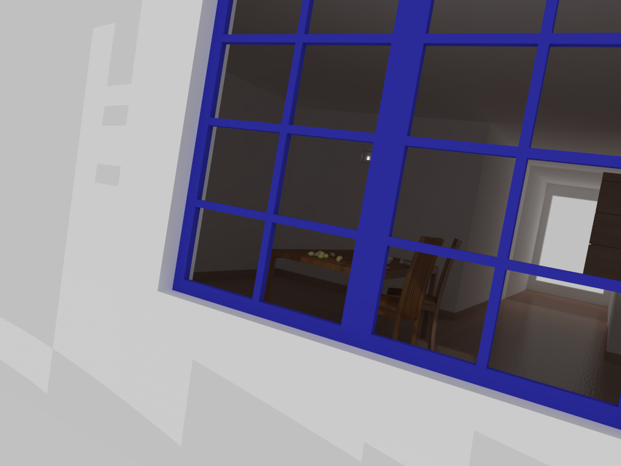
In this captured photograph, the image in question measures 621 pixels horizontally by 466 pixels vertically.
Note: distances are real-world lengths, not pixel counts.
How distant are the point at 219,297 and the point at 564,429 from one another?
1.28 meters

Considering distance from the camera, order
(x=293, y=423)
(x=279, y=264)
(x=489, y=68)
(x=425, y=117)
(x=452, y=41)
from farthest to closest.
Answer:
(x=279, y=264) > (x=425, y=117) > (x=489, y=68) > (x=293, y=423) > (x=452, y=41)

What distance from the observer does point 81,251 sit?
242 centimetres

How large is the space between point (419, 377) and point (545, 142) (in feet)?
21.5

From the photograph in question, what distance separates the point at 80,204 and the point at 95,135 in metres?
0.32

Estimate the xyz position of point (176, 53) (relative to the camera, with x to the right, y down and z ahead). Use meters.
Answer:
(-0.54, -0.73, 2.18)

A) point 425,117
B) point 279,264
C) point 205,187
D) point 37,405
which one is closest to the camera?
point 205,187

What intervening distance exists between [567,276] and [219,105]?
1.52 m

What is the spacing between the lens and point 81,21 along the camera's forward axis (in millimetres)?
2472

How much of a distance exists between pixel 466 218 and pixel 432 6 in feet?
17.1

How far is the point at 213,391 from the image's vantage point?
2.03 m

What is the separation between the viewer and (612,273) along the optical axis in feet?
18.4

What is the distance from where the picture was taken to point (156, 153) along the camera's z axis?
7.26 ft

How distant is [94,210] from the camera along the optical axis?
239 cm

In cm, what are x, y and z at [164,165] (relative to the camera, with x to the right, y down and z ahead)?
(-60, -28, 219)

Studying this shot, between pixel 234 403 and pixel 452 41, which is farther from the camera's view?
pixel 234 403

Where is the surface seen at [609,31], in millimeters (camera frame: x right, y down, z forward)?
(1816, -1226, 3270)

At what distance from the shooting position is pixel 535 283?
12.5m

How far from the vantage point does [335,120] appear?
25.2 ft

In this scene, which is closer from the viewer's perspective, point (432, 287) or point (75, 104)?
point (75, 104)

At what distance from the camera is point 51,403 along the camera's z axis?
98.1 inches

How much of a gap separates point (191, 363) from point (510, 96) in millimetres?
4329

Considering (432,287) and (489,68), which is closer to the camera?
(489,68)
